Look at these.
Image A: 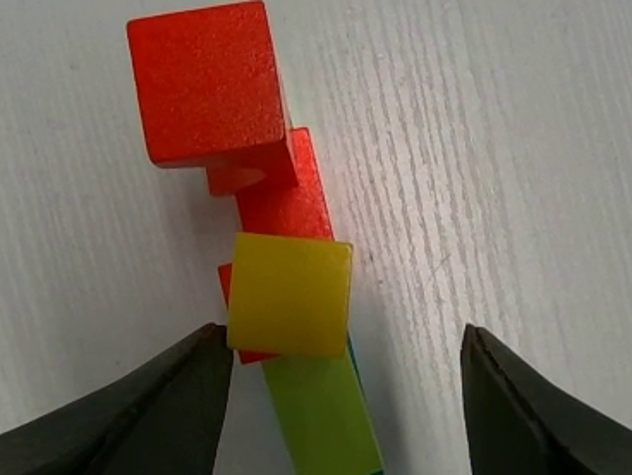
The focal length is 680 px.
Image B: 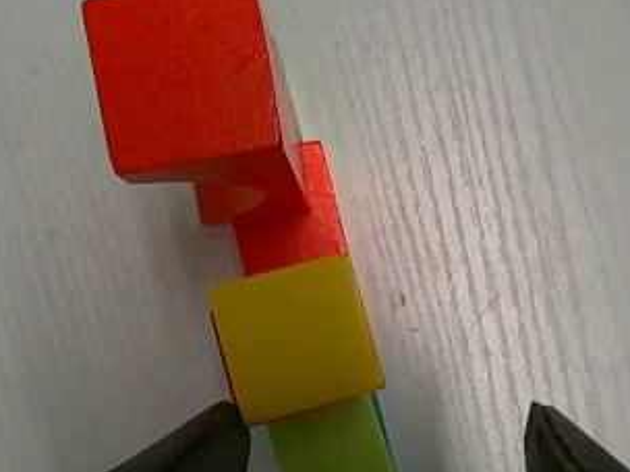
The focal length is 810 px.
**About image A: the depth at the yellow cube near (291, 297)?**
14.3 centimeters.

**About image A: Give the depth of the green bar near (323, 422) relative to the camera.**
18.9 centimeters.

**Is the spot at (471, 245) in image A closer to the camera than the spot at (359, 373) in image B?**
No.

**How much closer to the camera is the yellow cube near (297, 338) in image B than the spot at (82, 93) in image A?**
7.9 centimeters.

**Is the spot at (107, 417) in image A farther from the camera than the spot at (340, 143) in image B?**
No.

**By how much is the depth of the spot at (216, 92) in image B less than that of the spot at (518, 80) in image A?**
9.8 centimeters.

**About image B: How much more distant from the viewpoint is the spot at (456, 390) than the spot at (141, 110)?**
9.0 centimeters.

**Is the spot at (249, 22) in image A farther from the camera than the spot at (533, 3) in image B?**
No.

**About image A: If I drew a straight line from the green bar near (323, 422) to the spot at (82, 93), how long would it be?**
12.6 centimeters.

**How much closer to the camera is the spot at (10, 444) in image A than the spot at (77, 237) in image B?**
13.4 centimeters.

